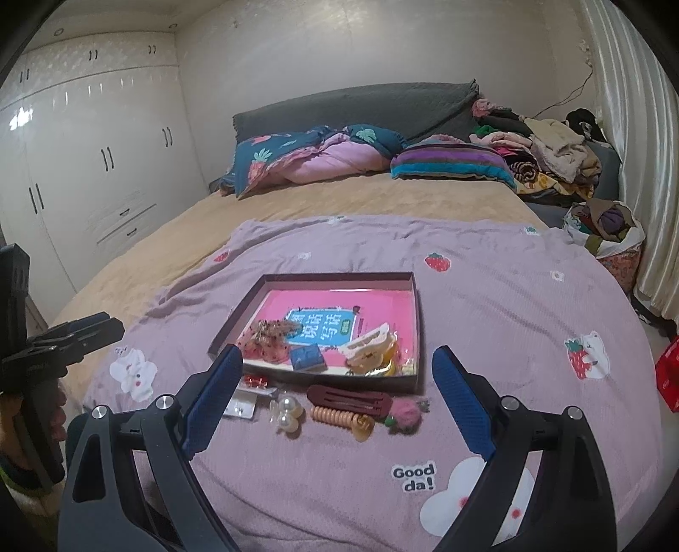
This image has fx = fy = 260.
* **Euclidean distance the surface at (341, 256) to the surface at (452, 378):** 21 inches
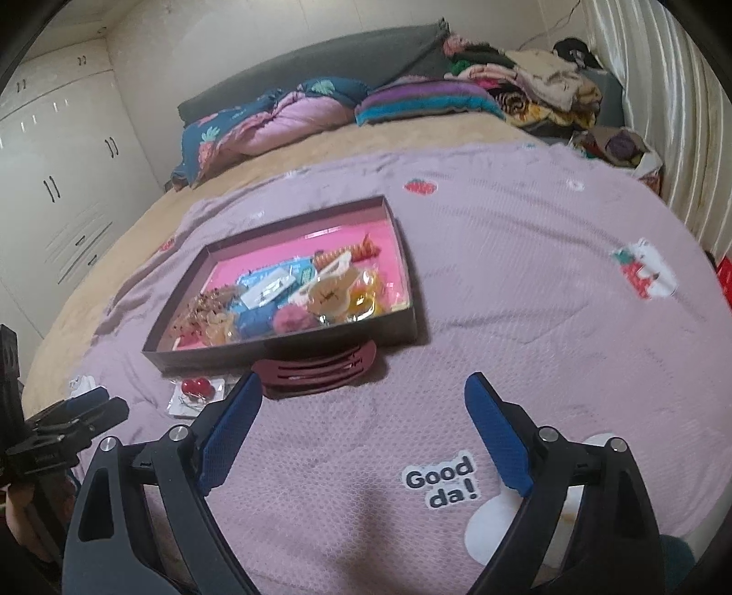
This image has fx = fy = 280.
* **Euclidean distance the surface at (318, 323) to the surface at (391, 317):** 3 inches
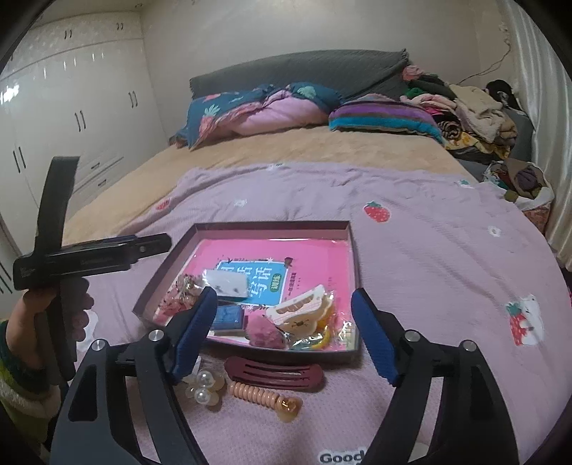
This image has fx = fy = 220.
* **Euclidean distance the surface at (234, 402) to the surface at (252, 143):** 44 inches
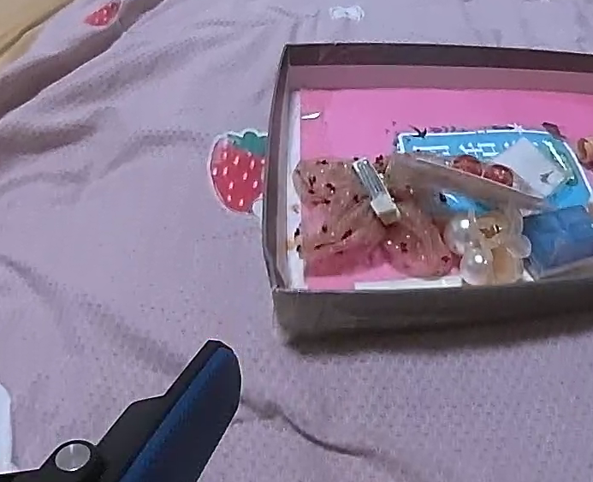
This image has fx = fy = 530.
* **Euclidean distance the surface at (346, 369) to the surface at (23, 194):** 10 inches
